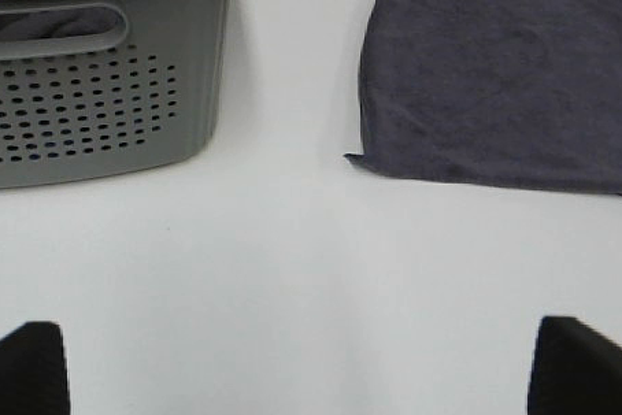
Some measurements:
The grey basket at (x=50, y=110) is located 30cm from the end effector's fingertips.
